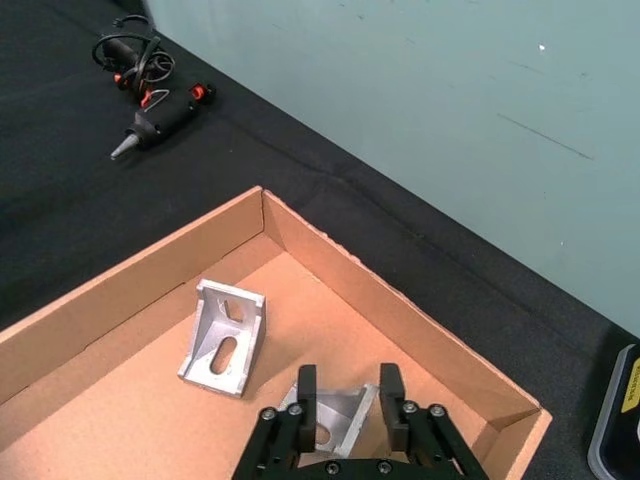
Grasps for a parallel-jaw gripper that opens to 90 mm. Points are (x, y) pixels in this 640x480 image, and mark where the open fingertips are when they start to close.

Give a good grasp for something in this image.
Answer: [[175, 328], [275, 358]]

